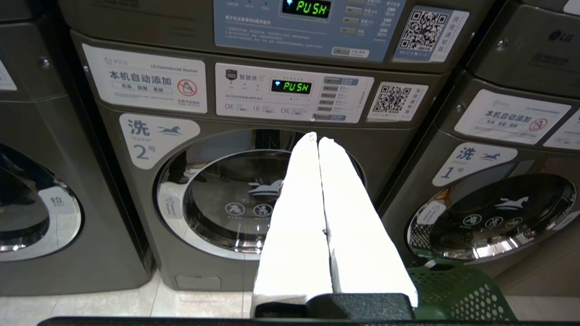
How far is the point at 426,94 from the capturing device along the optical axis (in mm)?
593

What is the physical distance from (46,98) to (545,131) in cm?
99.3

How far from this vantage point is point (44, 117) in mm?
556

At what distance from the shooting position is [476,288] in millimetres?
1111

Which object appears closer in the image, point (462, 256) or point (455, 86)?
point (455, 86)

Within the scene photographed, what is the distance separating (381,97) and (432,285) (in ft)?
2.961

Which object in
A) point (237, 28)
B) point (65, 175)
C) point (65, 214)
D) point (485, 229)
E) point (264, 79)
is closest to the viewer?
point (237, 28)

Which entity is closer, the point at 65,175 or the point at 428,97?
the point at 428,97

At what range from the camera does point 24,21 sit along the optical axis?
45.1 centimetres

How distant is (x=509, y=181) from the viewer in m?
0.782

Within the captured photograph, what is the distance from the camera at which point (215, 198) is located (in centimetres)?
77.9

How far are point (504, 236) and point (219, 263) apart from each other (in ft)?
3.109

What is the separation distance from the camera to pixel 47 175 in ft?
2.170

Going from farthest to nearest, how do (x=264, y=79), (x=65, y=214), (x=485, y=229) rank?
(x=485, y=229) > (x=65, y=214) > (x=264, y=79)

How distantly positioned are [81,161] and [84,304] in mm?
733

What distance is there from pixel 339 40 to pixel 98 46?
14.80 inches

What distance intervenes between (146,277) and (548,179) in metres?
1.325

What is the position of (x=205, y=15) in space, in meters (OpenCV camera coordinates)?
(-0.125, -0.220, 0.431)

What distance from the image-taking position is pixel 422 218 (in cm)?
87.4

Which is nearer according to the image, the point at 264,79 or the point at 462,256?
the point at 264,79

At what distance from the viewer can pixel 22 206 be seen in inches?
29.07

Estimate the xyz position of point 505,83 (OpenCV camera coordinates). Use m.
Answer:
(0.402, -0.158, 0.563)

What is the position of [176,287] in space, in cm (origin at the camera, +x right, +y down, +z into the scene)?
(-43.9, 45.9, 113.8)
